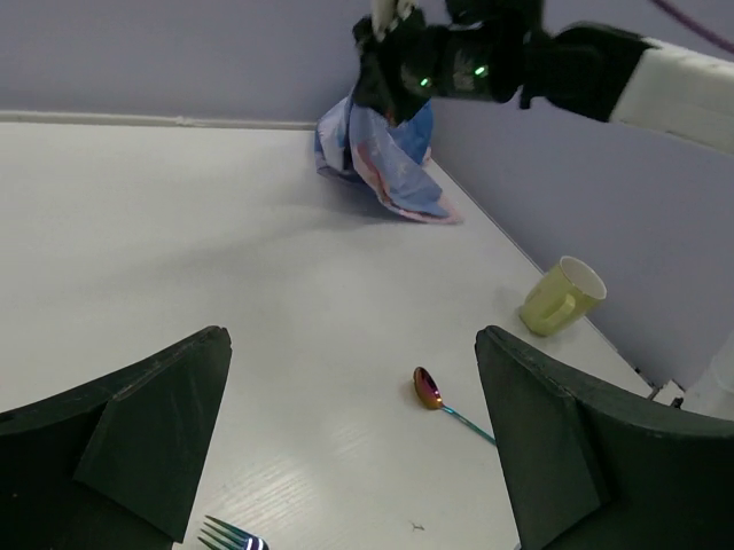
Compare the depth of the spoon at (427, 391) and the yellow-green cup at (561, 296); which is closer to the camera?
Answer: That's the spoon.
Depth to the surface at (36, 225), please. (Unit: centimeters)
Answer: I'd say 45.1 centimeters.
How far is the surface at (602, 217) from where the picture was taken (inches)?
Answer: I'd estimate 31.3 inches.
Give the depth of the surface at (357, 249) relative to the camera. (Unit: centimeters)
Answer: Maybe 64.4 centimeters.
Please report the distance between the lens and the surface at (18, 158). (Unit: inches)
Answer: The surface at (18, 158) sits about 19.8 inches away.
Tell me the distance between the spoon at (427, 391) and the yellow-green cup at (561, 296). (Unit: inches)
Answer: Close to 10.4 inches.
